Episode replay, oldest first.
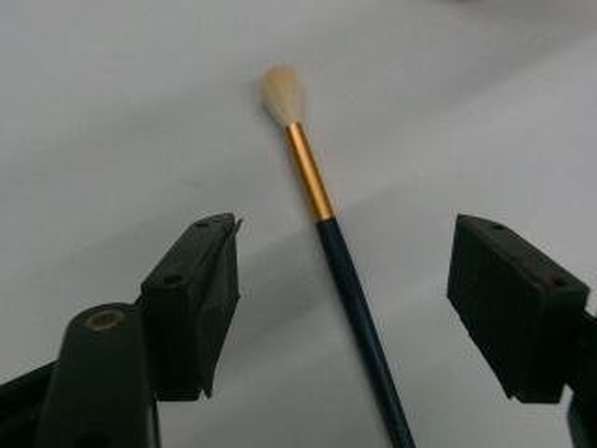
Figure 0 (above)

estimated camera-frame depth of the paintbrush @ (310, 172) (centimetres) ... 14.2
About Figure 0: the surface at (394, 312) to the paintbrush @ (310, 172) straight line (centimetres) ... 5.7
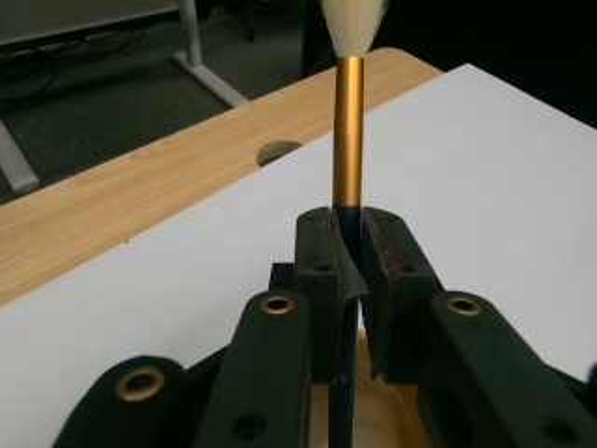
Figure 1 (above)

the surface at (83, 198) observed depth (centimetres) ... 30.2
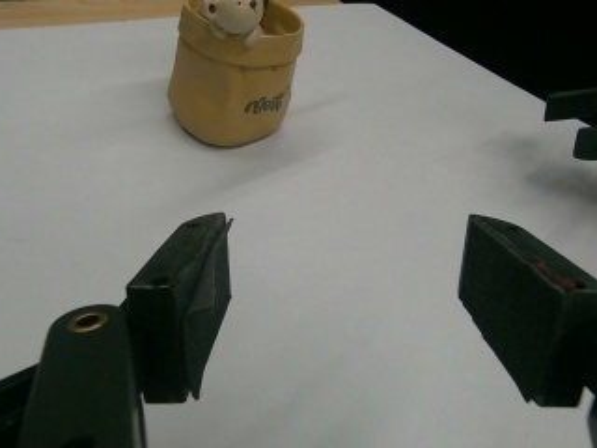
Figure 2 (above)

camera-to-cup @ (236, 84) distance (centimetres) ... 24.7
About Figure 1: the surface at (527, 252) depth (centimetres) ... 27.1
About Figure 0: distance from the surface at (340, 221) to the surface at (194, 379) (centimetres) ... 8.6
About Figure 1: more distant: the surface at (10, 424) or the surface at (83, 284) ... surface at (83, 284)
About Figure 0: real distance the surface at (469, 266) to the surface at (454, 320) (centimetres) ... 5.9
